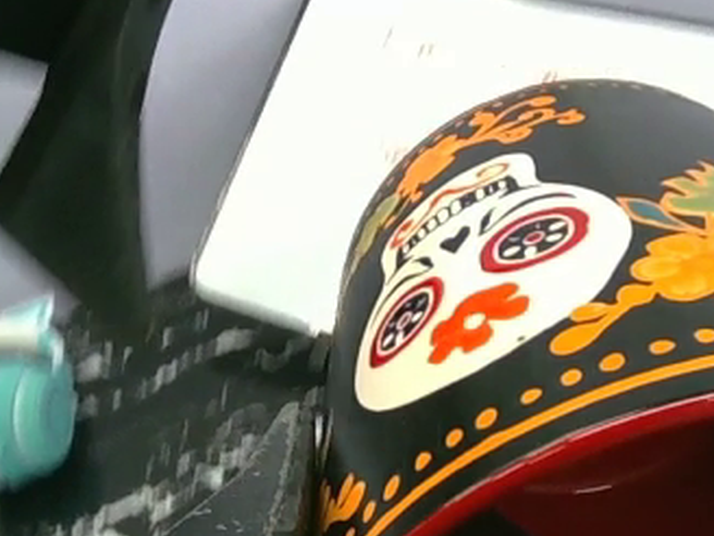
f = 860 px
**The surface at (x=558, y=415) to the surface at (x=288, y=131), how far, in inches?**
24.4

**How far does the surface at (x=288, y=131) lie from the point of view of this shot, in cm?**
68.4

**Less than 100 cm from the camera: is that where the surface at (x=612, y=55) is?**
yes

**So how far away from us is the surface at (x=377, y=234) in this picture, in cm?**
15.0

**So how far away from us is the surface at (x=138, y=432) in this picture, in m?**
0.602

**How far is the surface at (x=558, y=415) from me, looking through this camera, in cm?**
8.1

